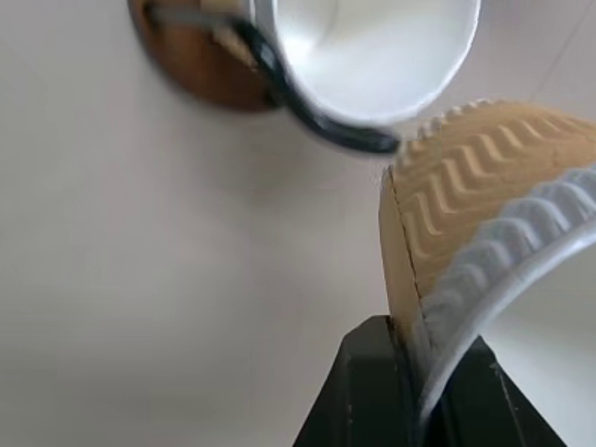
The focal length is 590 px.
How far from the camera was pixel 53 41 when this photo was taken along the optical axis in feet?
0.828

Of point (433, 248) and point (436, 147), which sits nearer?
point (433, 248)

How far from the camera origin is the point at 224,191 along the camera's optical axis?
30.6cm

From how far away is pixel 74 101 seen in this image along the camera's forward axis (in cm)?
26.1

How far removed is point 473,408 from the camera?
6.4 centimetres

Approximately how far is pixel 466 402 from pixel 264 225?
26.2 cm

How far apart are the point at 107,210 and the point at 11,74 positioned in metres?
0.069

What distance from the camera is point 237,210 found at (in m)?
0.314

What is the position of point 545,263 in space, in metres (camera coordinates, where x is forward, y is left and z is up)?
(0.063, -0.027, -0.004)

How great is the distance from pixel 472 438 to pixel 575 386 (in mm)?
67

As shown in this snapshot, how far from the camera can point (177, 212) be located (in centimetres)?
29.9

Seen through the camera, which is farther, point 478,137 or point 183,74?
point 183,74

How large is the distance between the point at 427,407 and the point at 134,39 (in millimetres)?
238

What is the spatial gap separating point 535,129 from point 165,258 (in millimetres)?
235

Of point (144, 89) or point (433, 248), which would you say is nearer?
point (433, 248)

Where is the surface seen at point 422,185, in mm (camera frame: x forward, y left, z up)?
(103, -22, 7)

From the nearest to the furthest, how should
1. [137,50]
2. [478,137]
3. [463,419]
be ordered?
[463,419] < [478,137] < [137,50]

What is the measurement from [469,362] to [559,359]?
60 mm

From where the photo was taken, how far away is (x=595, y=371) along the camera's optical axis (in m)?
0.114

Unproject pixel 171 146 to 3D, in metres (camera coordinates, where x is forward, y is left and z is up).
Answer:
(0.286, 0.059, 0.036)

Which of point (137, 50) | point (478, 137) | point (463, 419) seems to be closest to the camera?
point (463, 419)

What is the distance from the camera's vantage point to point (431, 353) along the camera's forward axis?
6.9 centimetres

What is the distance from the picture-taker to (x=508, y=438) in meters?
0.061
